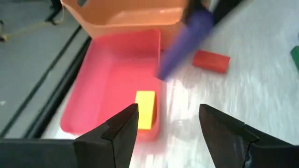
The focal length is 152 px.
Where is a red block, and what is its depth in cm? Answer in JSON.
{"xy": [211, 60], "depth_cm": 26.8}
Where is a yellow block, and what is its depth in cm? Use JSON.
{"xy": [145, 109], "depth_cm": 19.4}
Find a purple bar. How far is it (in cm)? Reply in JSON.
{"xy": [184, 44], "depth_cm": 11.5}
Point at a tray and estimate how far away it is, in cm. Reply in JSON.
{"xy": [112, 84], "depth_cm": 29.3}
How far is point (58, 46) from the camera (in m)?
1.84
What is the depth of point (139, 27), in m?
0.26
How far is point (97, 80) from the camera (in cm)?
27.7
